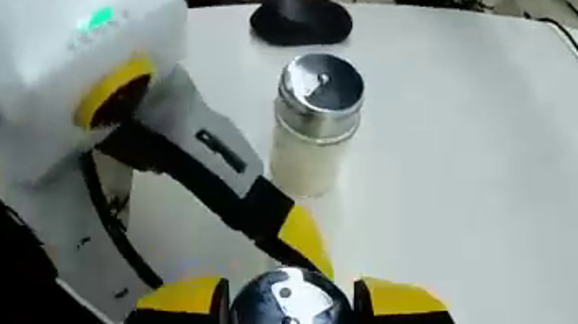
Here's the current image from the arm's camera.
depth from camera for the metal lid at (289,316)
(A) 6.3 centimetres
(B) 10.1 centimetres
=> B
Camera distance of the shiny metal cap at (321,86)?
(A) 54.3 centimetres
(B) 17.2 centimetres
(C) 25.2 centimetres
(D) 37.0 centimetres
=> B
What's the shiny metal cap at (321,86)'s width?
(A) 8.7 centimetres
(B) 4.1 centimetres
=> B
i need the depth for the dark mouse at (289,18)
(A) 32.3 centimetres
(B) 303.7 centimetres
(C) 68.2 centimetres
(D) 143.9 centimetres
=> A
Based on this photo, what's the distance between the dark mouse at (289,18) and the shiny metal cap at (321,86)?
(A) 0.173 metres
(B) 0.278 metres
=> A
